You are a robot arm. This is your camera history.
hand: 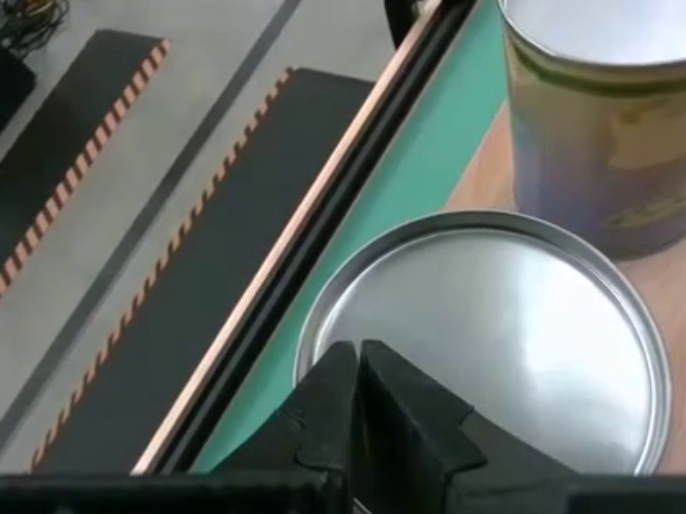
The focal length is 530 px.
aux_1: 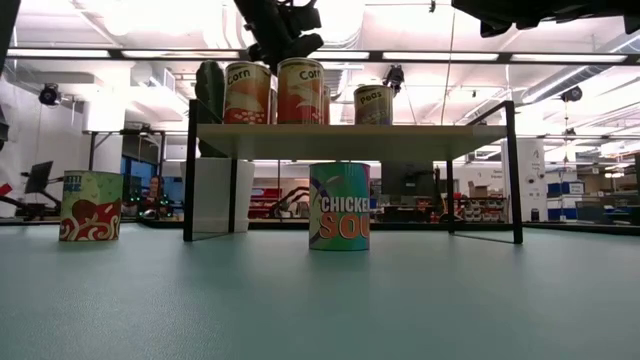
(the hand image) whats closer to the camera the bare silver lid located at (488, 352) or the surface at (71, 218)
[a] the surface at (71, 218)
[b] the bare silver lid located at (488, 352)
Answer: b
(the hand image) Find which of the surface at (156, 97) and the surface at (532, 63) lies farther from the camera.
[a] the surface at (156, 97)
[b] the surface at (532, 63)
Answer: a
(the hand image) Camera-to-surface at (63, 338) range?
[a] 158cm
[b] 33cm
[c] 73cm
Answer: a
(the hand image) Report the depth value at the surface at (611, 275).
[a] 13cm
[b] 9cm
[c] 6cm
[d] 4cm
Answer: a
